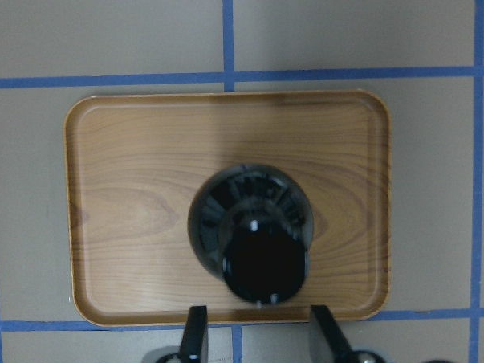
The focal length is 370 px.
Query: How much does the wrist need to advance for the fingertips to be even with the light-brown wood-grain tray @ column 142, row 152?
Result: Approx. 0.21 meters.
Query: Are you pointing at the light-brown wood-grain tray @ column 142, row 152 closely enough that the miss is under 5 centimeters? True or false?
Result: False.
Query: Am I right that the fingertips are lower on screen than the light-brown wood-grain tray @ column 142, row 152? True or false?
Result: True.
